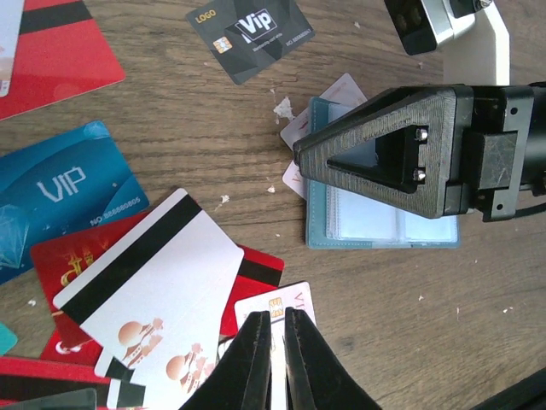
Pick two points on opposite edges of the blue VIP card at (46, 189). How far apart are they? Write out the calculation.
Actual size ≈ 4.7 cm
Opposite edges: (25, 149), (69, 233)
Size in pixels = sqrt((69 - 25)^2 + (233 - 149)^2) = 95 px
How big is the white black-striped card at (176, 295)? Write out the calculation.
Actual size ≈ 8.5 cm
Opposite edges: (113, 355), (232, 243)
Size in pixels = sqrt((232 - 113)^2 + (355 - 243)^2) = 163 px
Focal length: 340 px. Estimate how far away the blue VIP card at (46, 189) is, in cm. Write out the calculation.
Depth = focal length * actual size / size in pixels = 340 * 4.7 / 95 = 16.8 cm
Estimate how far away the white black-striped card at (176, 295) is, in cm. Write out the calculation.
Depth = focal length * actual size / size in pixels = 340 * 8.5 / 163 = 17.7 cm
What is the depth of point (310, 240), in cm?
22.4
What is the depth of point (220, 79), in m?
0.216
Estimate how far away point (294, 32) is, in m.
0.246
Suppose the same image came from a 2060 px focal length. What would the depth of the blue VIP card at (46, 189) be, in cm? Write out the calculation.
Depth = focal length * actual size / size in pixels = 2060 * 4.7 / 95 = 101.9 cm
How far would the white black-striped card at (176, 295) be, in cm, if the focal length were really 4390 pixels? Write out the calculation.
Depth = focal length * actual size / size in pixels = 4390 * 8.5 / 163 = 228.9 cm
